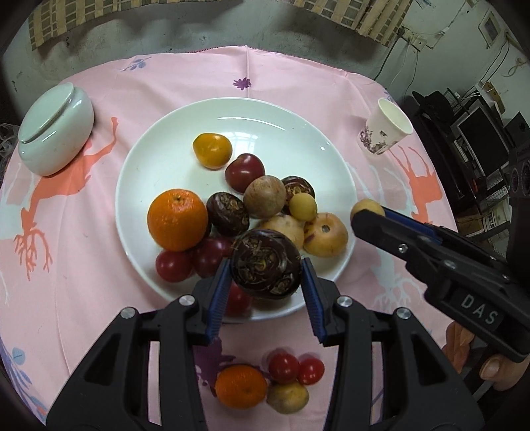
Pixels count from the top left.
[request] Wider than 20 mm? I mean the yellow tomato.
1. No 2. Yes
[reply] 2
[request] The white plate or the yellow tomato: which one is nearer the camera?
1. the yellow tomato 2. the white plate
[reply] 1
